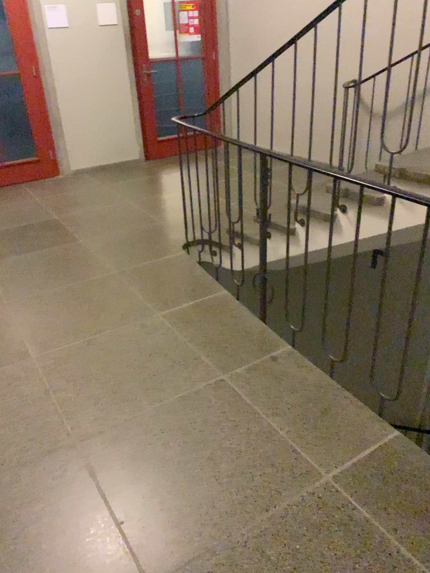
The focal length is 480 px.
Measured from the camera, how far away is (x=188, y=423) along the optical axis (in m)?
1.94

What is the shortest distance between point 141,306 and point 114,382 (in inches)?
27.1

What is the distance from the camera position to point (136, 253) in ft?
11.4

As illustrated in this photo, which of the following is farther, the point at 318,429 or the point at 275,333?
the point at 275,333

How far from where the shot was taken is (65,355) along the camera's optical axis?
239cm

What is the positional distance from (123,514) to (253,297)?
1499 mm

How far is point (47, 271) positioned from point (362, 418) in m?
2.31

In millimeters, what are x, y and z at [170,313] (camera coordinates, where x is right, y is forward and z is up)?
(-250, 2723, -189)

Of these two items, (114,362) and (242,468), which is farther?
(114,362)

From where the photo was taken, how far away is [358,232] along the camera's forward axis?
8.20 ft

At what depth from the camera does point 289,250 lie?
2.65 metres

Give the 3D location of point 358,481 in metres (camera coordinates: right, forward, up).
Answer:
(0.50, 1.65, -0.69)

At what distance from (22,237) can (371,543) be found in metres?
3.36

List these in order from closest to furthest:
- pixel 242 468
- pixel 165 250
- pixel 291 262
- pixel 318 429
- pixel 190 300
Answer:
pixel 242 468
pixel 318 429
pixel 291 262
pixel 190 300
pixel 165 250

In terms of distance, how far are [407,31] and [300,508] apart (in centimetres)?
392

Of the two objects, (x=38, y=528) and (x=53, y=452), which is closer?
(x=38, y=528)

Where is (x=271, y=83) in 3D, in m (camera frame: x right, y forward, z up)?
(0.33, 2.75, 1.14)

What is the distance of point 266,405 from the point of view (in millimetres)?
2018

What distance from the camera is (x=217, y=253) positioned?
338 centimetres

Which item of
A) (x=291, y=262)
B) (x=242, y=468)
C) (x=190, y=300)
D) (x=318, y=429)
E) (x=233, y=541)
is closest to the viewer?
(x=233, y=541)

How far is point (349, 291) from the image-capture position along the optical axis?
2059 mm

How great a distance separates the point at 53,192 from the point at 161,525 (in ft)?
13.4

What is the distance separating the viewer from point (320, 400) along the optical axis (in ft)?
6.61
